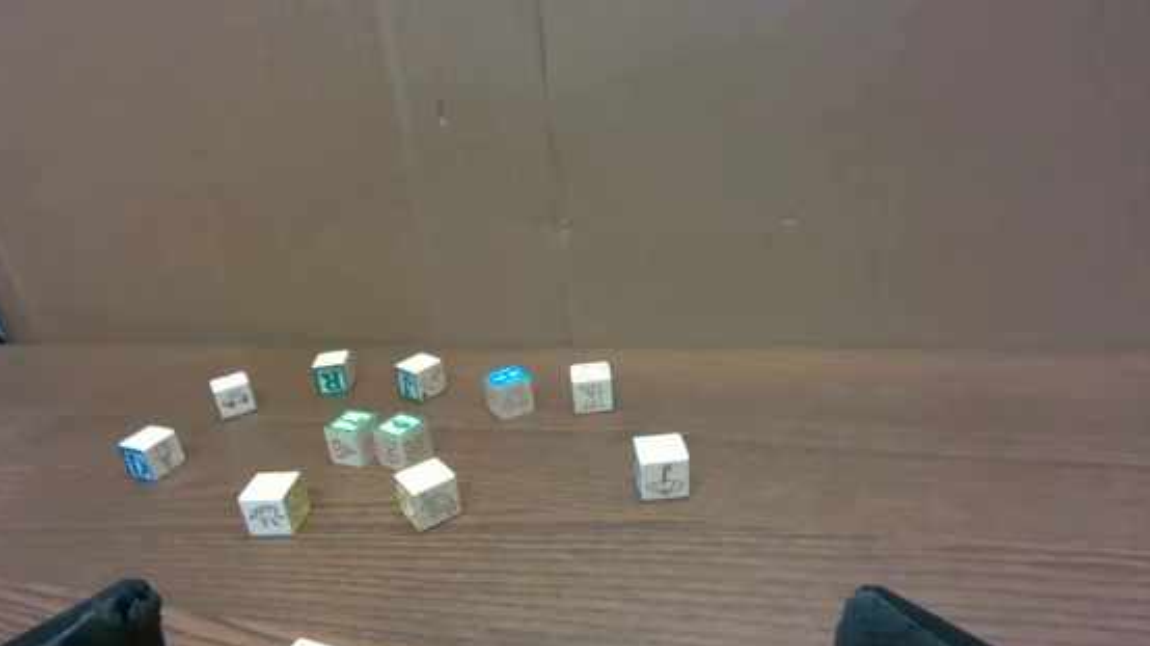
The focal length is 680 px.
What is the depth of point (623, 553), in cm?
38.4
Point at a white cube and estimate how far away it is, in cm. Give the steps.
Position in the image: (659, 449)
Edge pixels: (659, 437), (664, 497)
Apparent span = sqrt((664 - 659)**2 + (497 - 437)**2) = 60 px
Real span ~ 3.7 cm
Distance from the camera = focal length * real span / apparent span = 680 * 3.7 / 60 = 41.9 cm
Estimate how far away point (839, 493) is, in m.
0.408
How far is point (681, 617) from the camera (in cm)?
33.6
